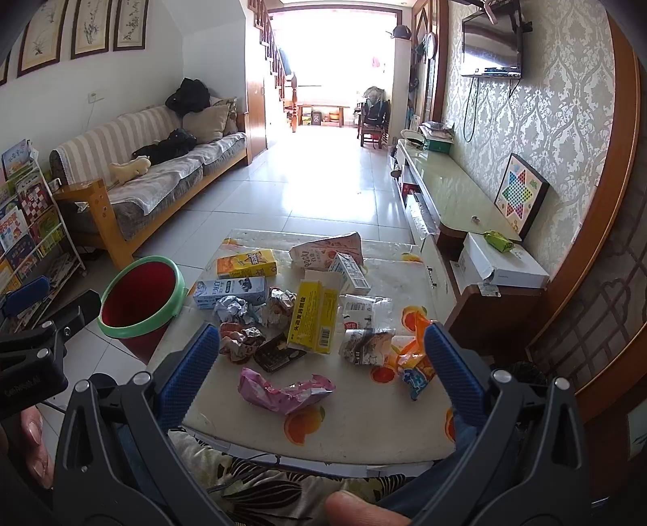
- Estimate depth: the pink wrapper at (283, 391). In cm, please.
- 32.7 cm.
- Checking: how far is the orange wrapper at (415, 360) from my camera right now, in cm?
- 33.5 cm.
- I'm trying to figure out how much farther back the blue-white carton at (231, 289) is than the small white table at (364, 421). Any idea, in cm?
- 15.9 cm.
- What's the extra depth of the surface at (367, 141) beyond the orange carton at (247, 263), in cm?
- 291.8 cm.
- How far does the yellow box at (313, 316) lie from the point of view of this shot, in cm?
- 38.8 cm.
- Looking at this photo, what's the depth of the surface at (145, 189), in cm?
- 112.7 cm.
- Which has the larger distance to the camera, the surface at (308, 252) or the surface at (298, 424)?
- The surface at (308, 252).
